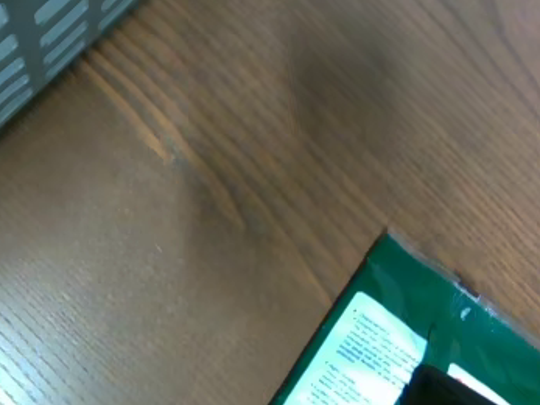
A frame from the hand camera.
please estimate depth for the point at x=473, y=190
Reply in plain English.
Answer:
Measured from the camera, the point at x=473, y=190 is 354 millimetres away.
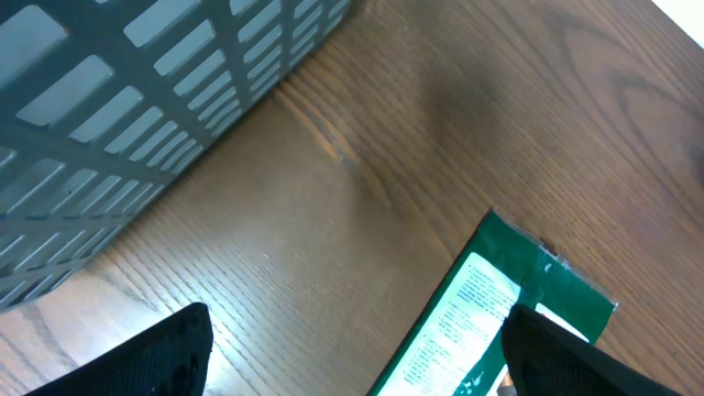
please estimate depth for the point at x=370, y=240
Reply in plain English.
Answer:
Measured from the camera, the point at x=370, y=240 is 298 millimetres away.
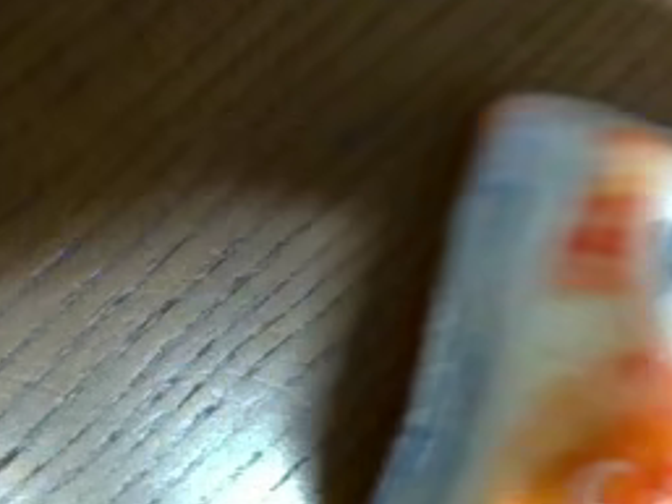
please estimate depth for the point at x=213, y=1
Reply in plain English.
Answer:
Measured from the camera, the point at x=213, y=1 is 99 millimetres away.
